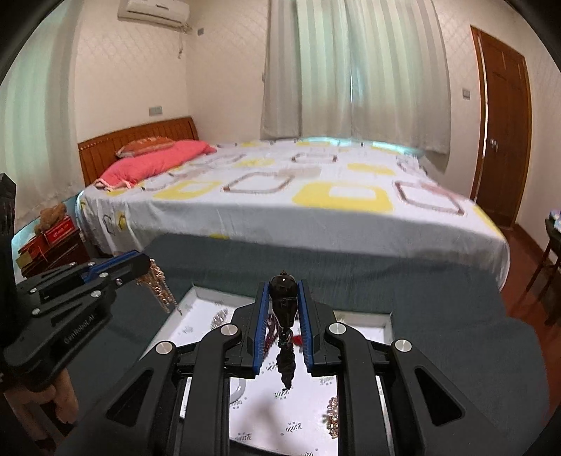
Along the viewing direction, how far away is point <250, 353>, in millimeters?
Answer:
67 millimeters.
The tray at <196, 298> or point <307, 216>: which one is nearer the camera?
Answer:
The tray at <196, 298>.
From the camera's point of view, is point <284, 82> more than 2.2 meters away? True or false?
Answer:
False.
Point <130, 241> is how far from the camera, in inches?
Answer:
29.7 inches.
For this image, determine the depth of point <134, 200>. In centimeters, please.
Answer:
71.0 centimeters.
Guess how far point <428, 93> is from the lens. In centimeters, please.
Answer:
113.4 centimeters.
